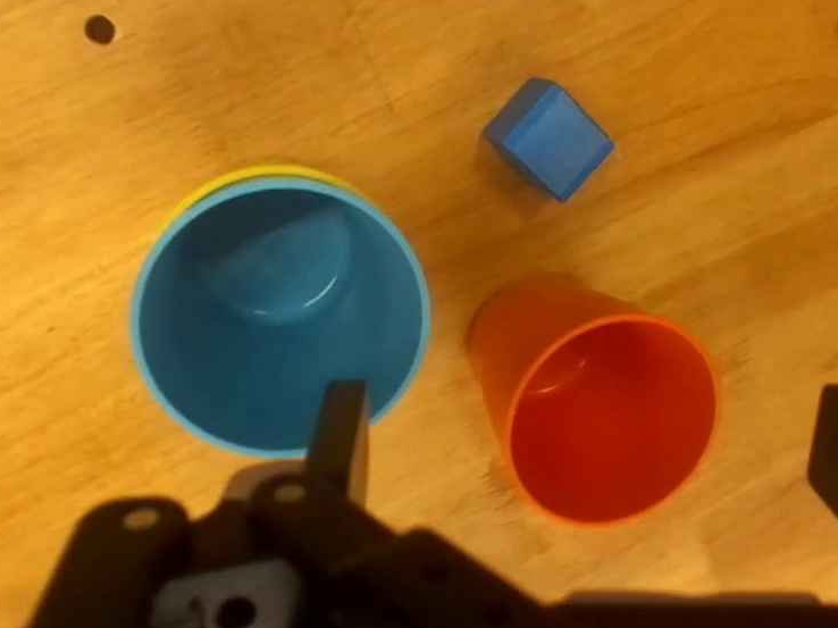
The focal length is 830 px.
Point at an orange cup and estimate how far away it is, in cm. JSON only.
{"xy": [596, 377], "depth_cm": 35.0}
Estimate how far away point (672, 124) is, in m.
0.334
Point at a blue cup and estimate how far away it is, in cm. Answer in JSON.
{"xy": [278, 306], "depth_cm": 30.7}
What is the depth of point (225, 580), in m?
0.111
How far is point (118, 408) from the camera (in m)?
0.324
